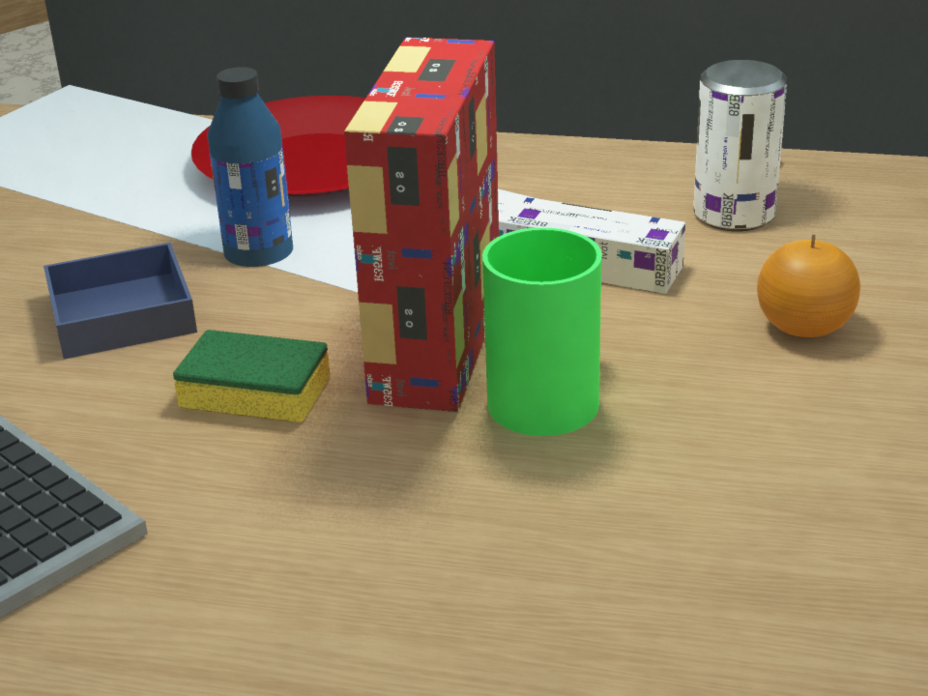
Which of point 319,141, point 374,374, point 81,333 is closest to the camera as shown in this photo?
point 374,374

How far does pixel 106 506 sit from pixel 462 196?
0.950 ft

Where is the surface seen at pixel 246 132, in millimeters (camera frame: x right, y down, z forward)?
(-162, -160, 1100)

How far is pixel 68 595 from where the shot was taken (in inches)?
32.86

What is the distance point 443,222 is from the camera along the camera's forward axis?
0.901m

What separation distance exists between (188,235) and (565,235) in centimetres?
38.8

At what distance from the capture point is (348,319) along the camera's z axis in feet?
3.553

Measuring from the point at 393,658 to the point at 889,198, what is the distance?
0.651 m

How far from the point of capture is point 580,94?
5.399 feet

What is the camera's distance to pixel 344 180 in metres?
1.273

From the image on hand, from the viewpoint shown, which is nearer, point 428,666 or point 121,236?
point 428,666

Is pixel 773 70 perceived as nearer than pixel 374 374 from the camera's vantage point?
No

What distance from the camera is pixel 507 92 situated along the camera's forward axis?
65.49 inches

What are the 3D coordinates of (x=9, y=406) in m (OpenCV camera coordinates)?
(-0.309, 0.040, 1.001)

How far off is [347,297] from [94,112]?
46.1cm

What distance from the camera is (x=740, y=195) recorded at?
115.7 cm

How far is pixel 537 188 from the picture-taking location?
125.8 centimetres
